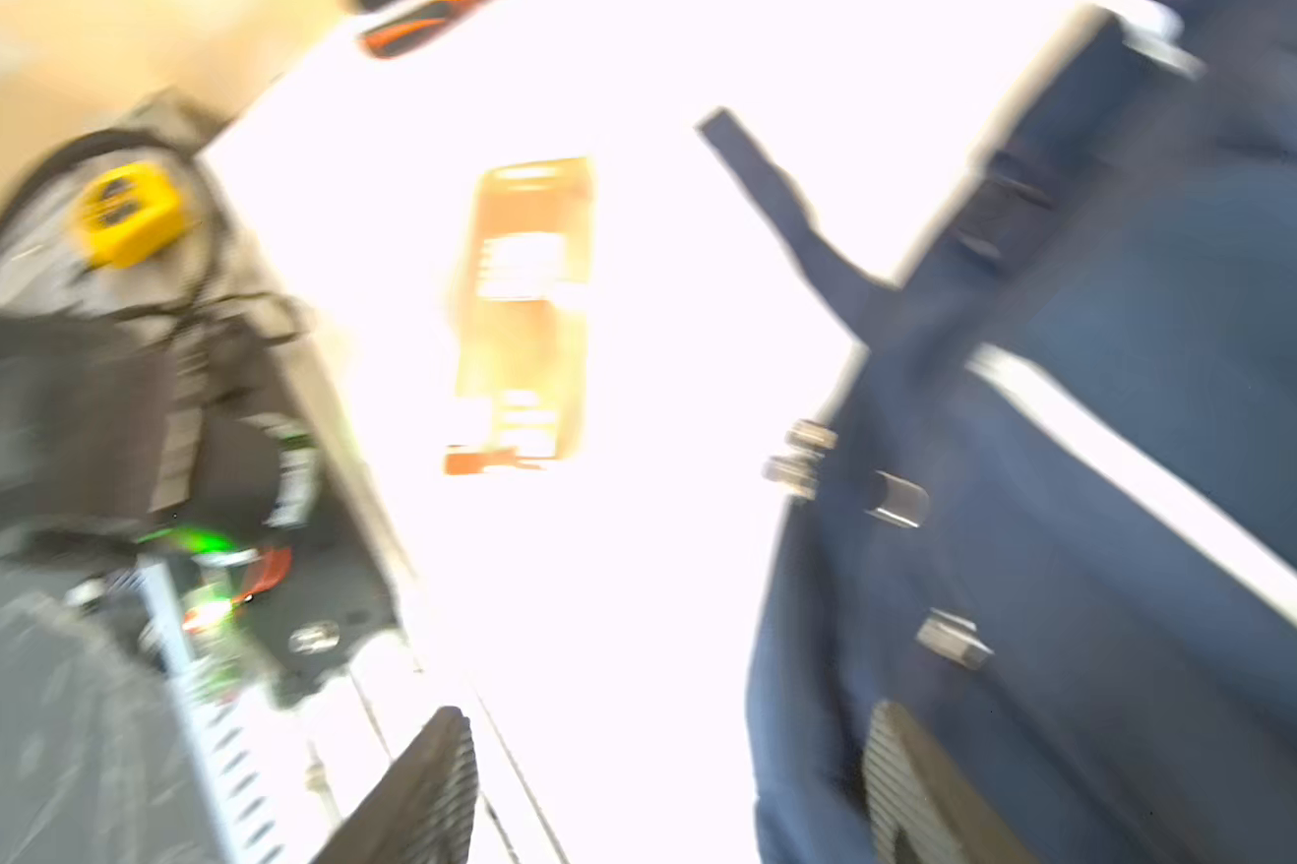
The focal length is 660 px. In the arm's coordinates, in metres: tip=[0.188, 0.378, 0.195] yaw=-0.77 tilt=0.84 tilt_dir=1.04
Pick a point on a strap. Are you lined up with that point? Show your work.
Strap: at (849, 290)
Spot straight below the gripper: (766, 680)
Gap right in the image ≈ 0.041 m
Gap up in the image ≈ 0.153 m
Image right, in the arm's axes = (cos(yaw), sin(yaw)) = (cos(-0.77), sin(-0.77)) = (0.718, -0.696)
Image up, in the arm's axes = (-sin(yaw), cos(yaw)) = (0.696, 0.718)
Move = gap right · image right + gap up · image up = 0.041 · (0.718, -0.696) + 0.153 · (0.696, 0.718) = (0.136, 0.081) m
Target = tip + move = (0.188, 0.378) + (0.136, 0.081) = (0.324, 0.459) m
Distance to move = √(0.136² + 0.081²) = 0.158 m
Lined up (within 0.02 m)? 0.158 ≥ 0.02, so no
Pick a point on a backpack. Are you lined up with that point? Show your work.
Backpack: at (1171, 680)
Spot straight below the gripper: (766, 680)
Gap right in the image ≈ 0.100 m
Gap up in the image ≈ 0.006 m
Image right, in the arm's axes = (cos(yaw), sin(yaw)) = (cos(-0.77), sin(-0.77)) = (0.718, -0.696)
Image up, in the arm's axes = (-sin(yaw), cos(yaw)) = (0.696, 0.718)
Move = gap right · image right + gap up · image up = 0.100 · (0.718, -0.696) + 0.006 · (0.696, 0.718) = (0.076, -0.065) m
Target = tip + move = (0.188, 0.378) + (0.076, -0.065) = (0.264, 0.313) m
Distance to move = √(0.076² + (-0.065)²) = 0.100 m
Lined up (within 0.02 m)? 0.100 ≥ 0.02, so no
